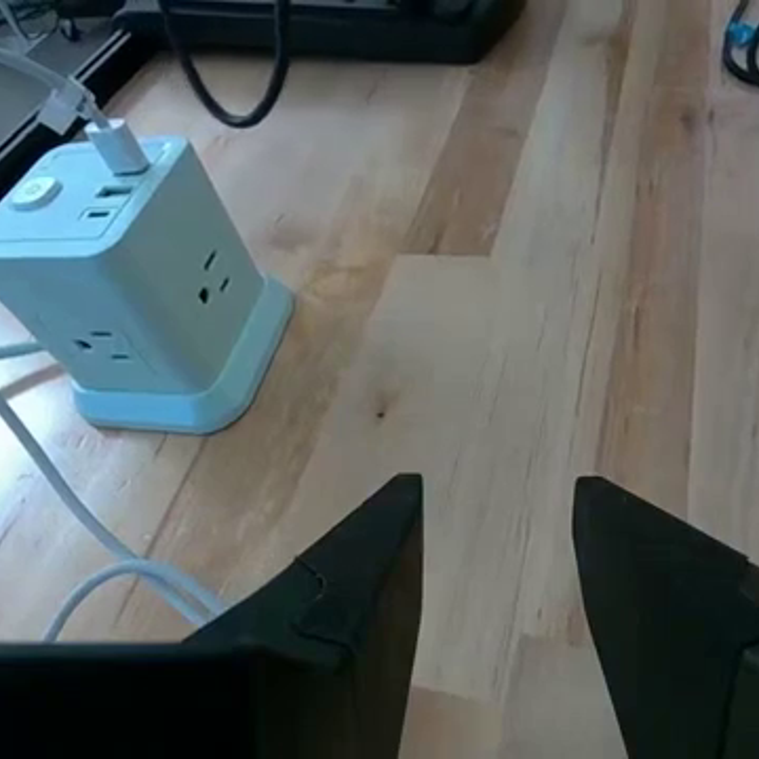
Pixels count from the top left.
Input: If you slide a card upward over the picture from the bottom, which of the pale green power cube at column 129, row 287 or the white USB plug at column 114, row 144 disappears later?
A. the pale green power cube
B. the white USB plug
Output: B. the white USB plug
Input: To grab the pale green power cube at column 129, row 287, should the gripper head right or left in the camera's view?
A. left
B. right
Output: A. left
